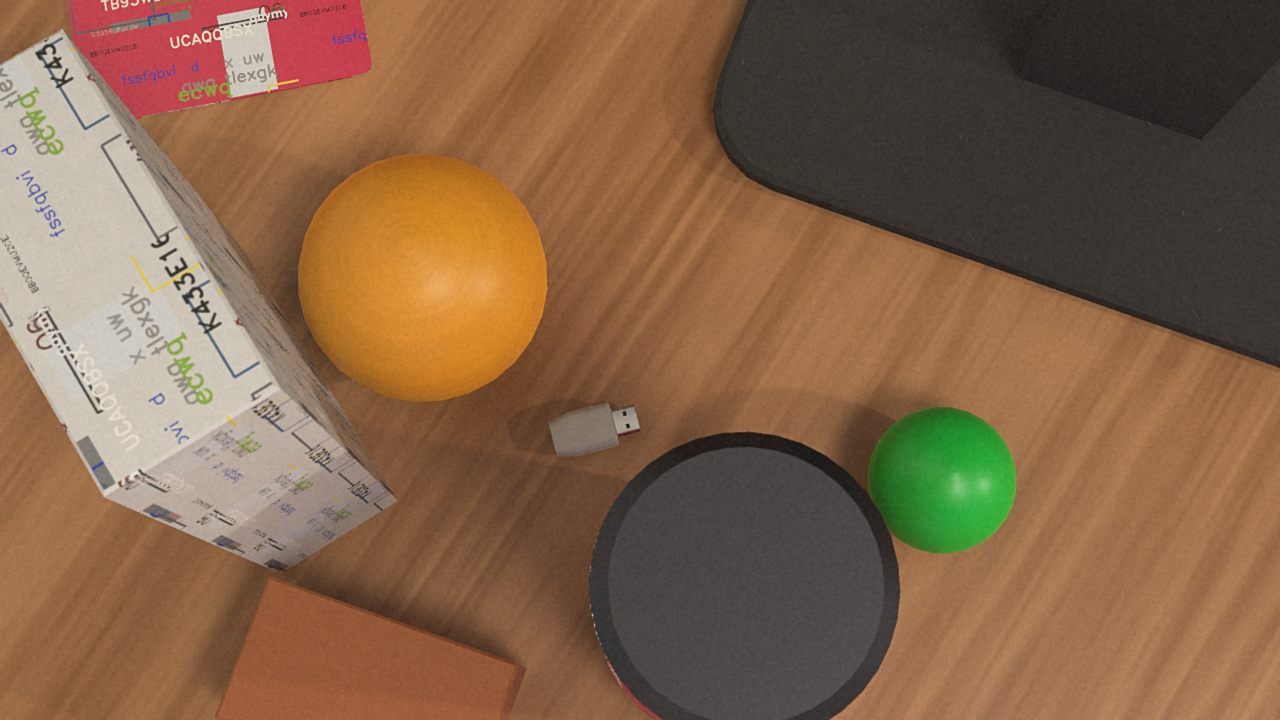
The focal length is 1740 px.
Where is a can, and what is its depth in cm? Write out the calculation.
Pixel: (744, 583)
Opposite edges: (589, 576), (898, 576)
Span in pixels = 898 - 589 = 309 px
Real span: about 6.5 cm
Distance = focal length * real span / span in pixels = 1740 * 6.5 / 309 = 36.6 cm
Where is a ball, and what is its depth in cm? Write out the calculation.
Pixel: (942, 479)
Opposite edges: (910, 414), (975, 545)
Span in pixels = sqrt((975 - 910)^2 + (545 - 414)^2) = 146 px
Real span: about 3.9 cm
Distance = focal length * real span / span in pixels = 1740 * 3.9 / 146 = 46.5 cm
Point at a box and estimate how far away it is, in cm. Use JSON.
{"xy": [161, 330], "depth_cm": 33.0}
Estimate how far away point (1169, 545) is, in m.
0.490
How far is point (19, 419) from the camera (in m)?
0.496
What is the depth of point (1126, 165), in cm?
50.2
